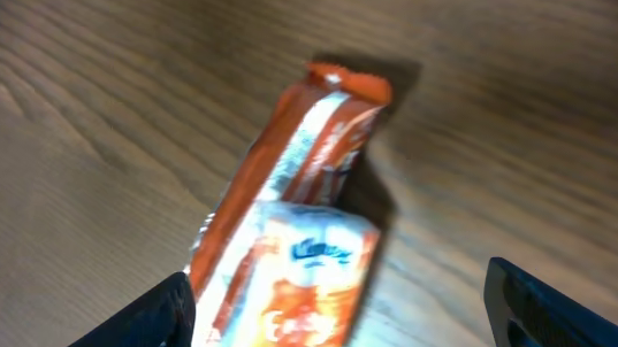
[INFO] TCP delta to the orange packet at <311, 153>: 0.008 m left, then 0.007 m up, then 0.079 m forward
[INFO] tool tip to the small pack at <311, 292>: 0.052 m
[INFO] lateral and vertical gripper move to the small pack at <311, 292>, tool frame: 0.007 m left, then 0.034 m down
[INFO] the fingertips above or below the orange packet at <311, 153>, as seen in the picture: below
